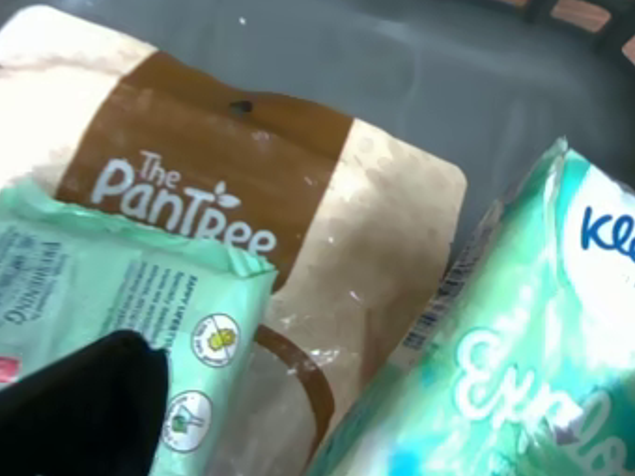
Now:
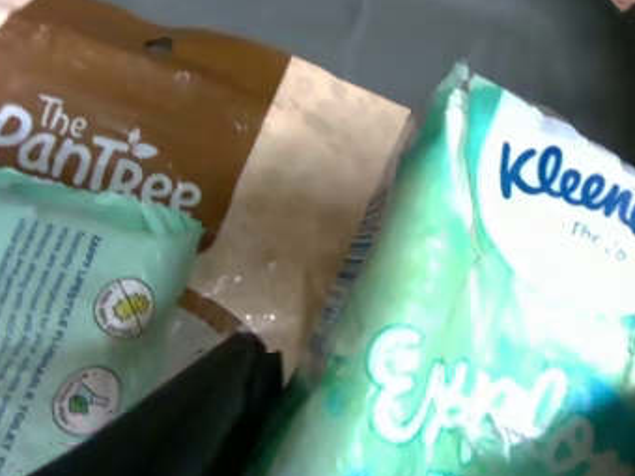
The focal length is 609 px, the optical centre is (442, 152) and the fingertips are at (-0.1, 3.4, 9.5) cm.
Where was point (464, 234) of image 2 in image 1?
[548, 270]
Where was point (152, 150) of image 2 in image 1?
[234, 200]
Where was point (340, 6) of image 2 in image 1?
[396, 72]
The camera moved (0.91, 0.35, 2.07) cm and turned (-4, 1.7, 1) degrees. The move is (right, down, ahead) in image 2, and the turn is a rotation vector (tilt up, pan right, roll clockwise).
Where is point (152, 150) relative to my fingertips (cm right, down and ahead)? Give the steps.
Match in image 1: (234, 200)
Lens distortion: small
Without the rotation = (234, 200) rotated by (4, -1.7, -1) degrees = (215, 161)
Disparity in x = 215 − 152 = 63 px
Pixels from centre = 215 − 442 = -227 px
Depth = (focal length × move right − pixels from centre × move ahead) ÷ disparity = (609 × 0.91 − (-227) × 2.07) ÷ 63 = (554.19 − (-469.89)) ÷ 63 = 1024.08 ÷ 63 = 16.3 cm
Right of the camera = (x − centre x) × depth ÷ focal length = (152 − 442) × 16.3 ÷ 609 = -7.8 cm
Down from the camera = (y − centre y) × depth ÷ focal length = (150 − 152) × 16.3 ÷ 609 = -0.1 cm
Offset = (right, down, depth) − fingertips = (-7.8, -0.1, 16.3) − (-0.1, 3.4, 9.5) = (-7.7, -3.5, 6.8) cm
Between the fingers? no
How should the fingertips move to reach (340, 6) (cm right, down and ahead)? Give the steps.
Match in image 1: (396, 72)
Lens distortion: small
Without the rotation = (396, 72) rotated by (4, -1.7, -1) degrees = (375, 29)
Disparity in x = 375 − 340 = 35 px
Pixels from centre = 375 − 442 = -67 px
Depth = (focal length × move right − pixels from centre × move ahead) ÷ disparity = (609 × 0.91 − (-67) × 2.07) ÷ 35 = (554.19 − (-138.69)) ÷ 35 = 692.88 ÷ 35 = 19.8 cm
Right of the camera = (x − centre x) × depth ÷ focal length = (340 − 442) × 19.8 ÷ 609 = -3.3 cm
Down from the camera = (y − centre y) × depth ÷ focal length = (6 − 152) × 19.8 ÷ 609 = -4.7 cm
Offset = (right, down, depth) − fingertips = (-3.3, -4.7, 19.8) − (-0.1, 3.4, 9.5) = (-3.2, -8.1, 10.3) cm
Between the fingers? no
